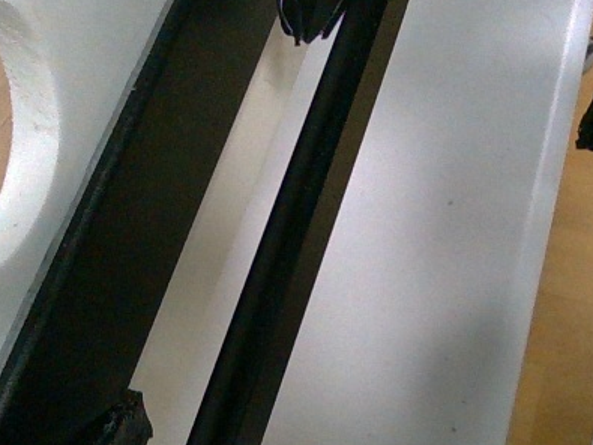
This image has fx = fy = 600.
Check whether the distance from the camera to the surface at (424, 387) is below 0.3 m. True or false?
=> True.
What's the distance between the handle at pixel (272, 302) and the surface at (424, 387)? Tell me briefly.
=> Straight line: 0.155 m.
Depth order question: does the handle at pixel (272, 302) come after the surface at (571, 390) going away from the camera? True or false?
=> False.
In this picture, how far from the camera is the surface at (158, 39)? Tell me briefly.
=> Looks like 0.100 m.
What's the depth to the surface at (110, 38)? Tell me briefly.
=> Looks like 0.091 m.
